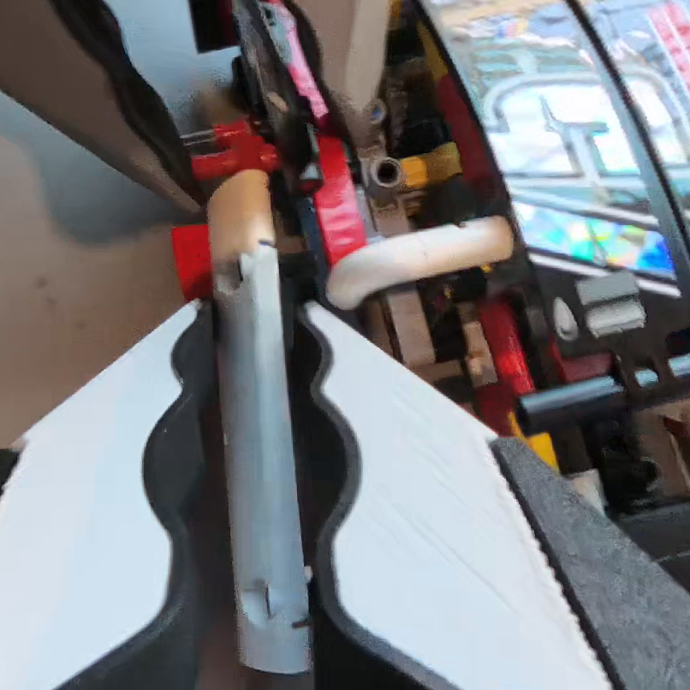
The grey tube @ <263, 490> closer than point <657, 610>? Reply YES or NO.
NO
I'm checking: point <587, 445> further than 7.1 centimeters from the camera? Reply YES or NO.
YES
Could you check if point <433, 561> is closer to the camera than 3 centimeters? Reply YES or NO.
NO
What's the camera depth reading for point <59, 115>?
11.3 centimeters
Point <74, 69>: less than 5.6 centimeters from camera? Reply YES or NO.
NO
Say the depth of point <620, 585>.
7.9 centimeters
